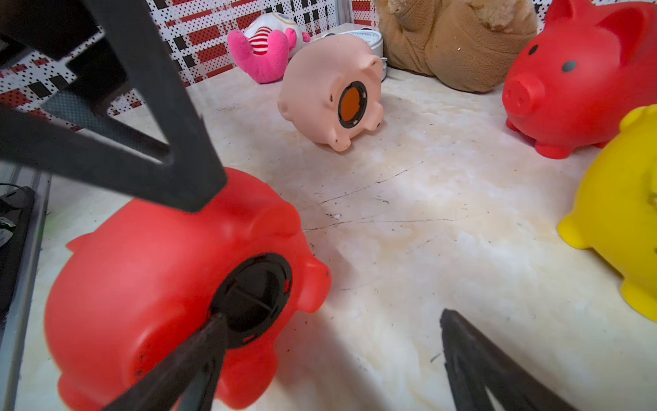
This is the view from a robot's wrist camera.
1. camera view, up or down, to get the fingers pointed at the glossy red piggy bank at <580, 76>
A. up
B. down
A. up
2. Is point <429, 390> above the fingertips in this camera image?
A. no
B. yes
A. no
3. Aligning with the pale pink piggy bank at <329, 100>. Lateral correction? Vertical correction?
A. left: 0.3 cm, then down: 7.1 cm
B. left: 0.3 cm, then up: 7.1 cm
B. left: 0.3 cm, then up: 7.1 cm
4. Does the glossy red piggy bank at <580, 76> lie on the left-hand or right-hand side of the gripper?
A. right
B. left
A. right
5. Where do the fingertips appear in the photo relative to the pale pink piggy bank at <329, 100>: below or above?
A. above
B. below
B. below
